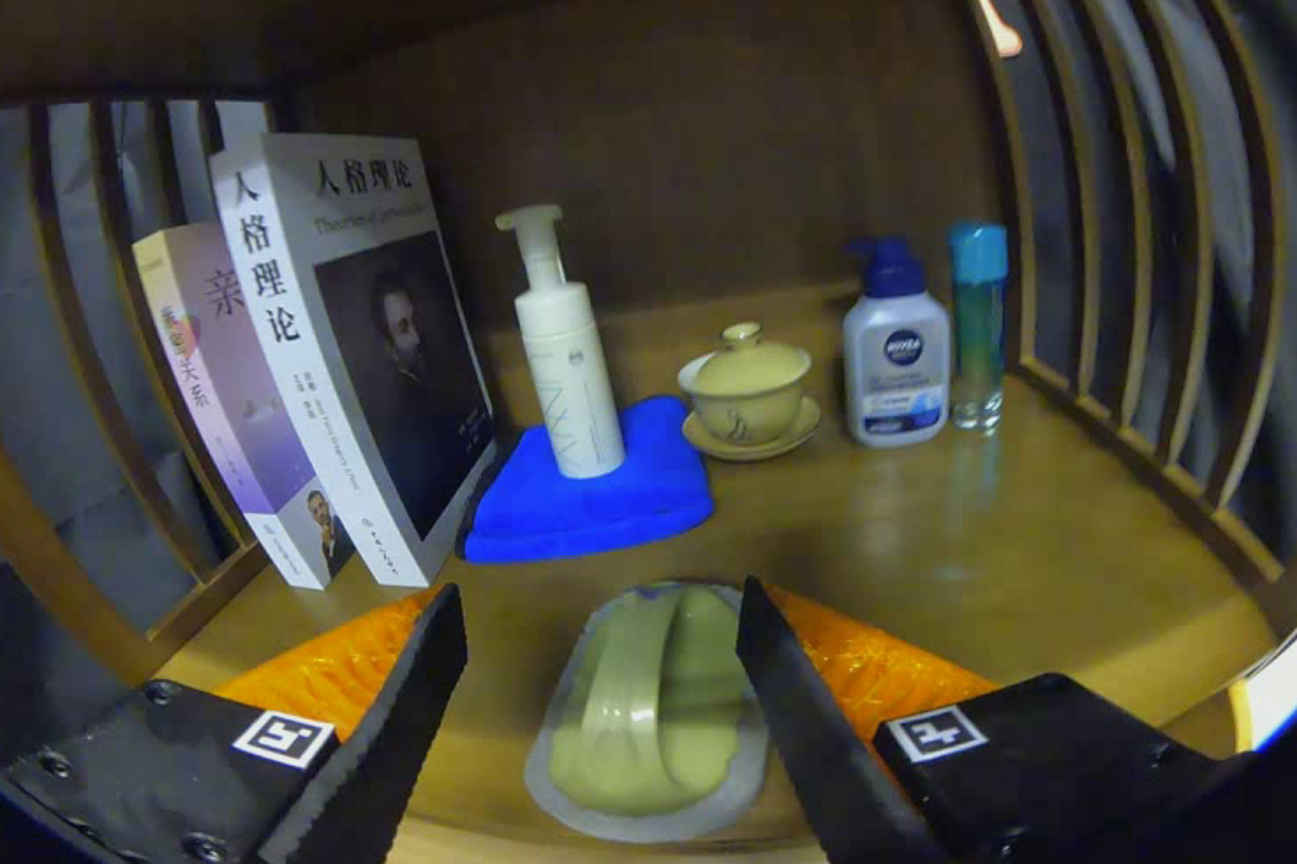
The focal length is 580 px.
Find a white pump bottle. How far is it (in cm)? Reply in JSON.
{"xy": [552, 305], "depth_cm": 30.6}
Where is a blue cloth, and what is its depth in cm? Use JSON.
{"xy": [552, 517], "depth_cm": 28.8}
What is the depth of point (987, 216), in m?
0.329
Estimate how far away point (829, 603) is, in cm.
21.4
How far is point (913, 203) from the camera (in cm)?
33.9
